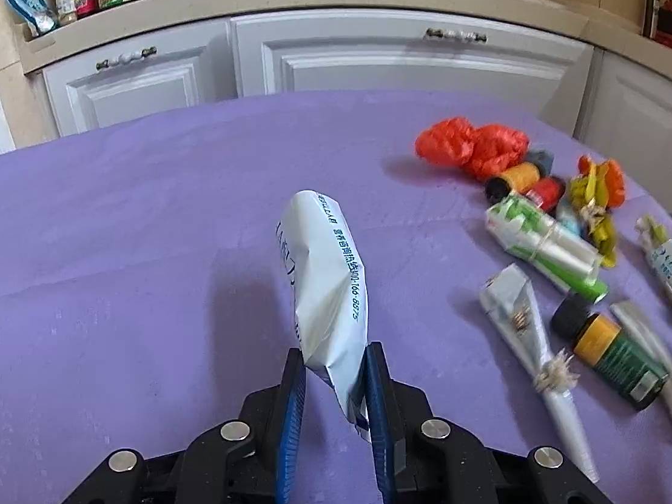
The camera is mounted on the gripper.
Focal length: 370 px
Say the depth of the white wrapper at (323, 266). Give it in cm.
It's 13.1 centimetres away.
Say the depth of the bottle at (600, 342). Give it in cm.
It's 14.0 centimetres away.
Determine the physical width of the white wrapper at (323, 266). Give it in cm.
About 2.4 centimetres across.
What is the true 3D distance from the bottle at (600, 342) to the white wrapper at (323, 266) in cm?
Estimated: 13.4 centimetres.
